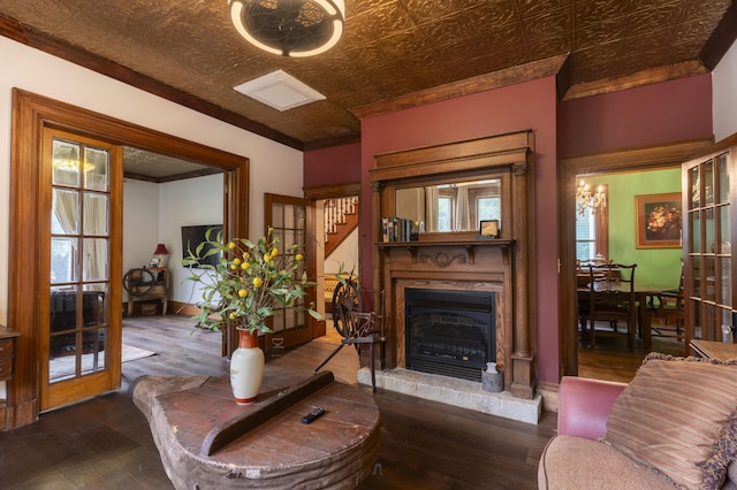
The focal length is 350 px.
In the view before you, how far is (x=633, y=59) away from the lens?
2.83 m

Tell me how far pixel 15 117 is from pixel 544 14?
12.0ft

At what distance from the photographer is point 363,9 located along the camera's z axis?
2.28m

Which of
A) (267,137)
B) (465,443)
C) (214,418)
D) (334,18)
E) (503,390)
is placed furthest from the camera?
(267,137)

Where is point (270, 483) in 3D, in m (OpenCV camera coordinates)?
(-0.32, 0.79, 1.16)

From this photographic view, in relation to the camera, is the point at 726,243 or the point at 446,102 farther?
the point at 446,102

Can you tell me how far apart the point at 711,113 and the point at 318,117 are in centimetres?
363

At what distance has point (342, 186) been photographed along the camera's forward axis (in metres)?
4.70

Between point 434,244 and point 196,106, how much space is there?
281cm

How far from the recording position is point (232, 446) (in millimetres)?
1285

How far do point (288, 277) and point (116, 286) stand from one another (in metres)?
2.32

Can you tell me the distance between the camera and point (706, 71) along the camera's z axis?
9.36 ft

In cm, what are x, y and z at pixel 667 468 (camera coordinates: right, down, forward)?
(102, 76, 120)

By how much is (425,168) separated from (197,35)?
6.83 ft

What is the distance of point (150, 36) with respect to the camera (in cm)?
260

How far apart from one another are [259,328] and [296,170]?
3.64 metres

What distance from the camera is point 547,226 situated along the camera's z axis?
9.32 ft

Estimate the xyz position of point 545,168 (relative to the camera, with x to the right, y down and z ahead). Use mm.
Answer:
(1434, -621, 2859)

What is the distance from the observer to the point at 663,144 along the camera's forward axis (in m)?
2.96

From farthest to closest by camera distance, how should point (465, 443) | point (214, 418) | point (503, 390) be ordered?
point (503, 390) → point (465, 443) → point (214, 418)

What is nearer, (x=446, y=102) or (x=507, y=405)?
(x=507, y=405)

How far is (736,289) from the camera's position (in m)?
2.21

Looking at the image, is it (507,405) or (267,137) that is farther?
(267,137)
